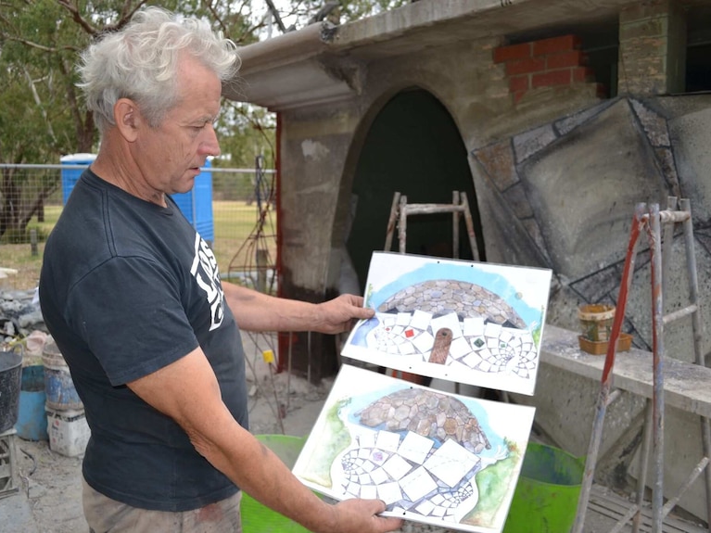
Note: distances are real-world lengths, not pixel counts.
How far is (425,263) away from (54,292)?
5.04ft

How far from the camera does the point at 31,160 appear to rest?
53.3ft

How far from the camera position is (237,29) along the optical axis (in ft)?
38.4

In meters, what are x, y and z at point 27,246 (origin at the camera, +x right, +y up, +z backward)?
(-6.14, 0.38, -11.80)

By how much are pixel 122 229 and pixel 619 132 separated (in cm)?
281

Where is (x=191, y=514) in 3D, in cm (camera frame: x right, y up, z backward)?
(-43, -65, -166)

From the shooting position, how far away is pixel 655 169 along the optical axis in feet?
10.9

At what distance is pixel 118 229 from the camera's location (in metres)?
1.41

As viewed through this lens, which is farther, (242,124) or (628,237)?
(242,124)

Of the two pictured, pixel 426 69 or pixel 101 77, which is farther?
pixel 426 69

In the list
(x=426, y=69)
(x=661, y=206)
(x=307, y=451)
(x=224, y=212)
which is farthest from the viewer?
(x=224, y=212)

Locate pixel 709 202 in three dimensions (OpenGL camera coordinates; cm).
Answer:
(173, 31, -318)

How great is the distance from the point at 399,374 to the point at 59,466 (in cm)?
269

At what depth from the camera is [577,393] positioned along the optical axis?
3771mm

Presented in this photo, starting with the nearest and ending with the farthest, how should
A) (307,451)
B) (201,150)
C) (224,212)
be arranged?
(201,150)
(307,451)
(224,212)

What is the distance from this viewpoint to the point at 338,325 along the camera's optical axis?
2.55 meters

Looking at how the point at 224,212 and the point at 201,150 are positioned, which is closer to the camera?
the point at 201,150

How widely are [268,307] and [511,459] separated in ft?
3.31

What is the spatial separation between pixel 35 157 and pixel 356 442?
1646cm

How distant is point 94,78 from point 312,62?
3085 mm

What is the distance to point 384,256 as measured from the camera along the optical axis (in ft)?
8.81

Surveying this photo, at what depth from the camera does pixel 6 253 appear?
37.9 ft

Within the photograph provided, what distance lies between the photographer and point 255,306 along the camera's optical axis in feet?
7.80
